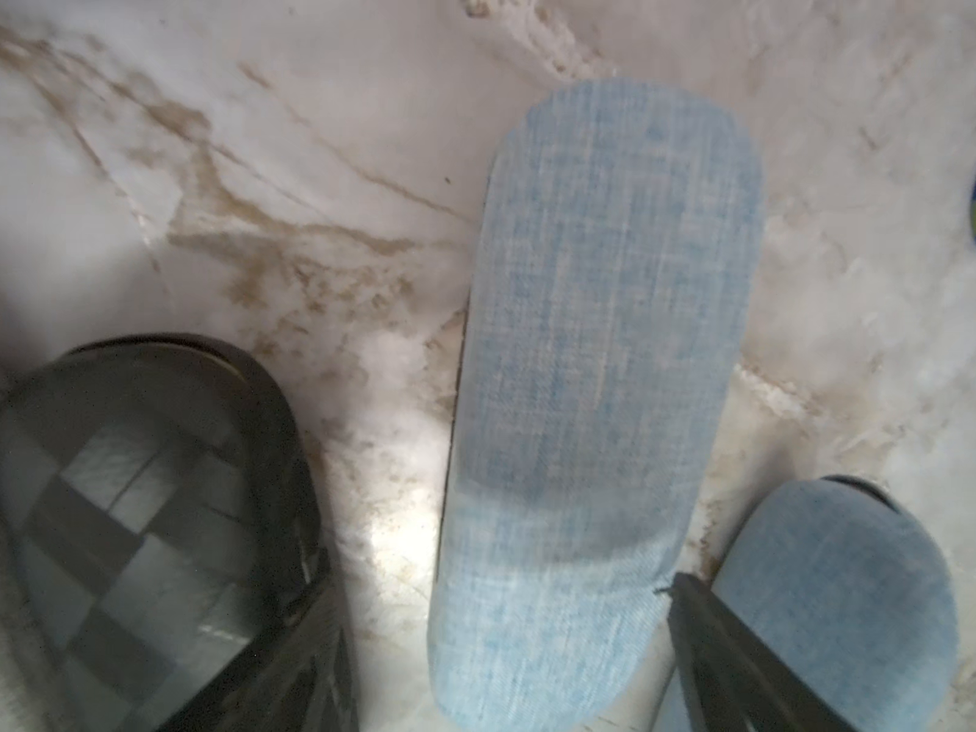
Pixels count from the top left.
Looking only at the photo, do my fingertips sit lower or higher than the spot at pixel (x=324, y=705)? higher
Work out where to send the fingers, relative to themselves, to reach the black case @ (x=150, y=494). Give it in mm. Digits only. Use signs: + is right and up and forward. [-77, 25, 4]
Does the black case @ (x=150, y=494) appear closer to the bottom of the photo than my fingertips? no
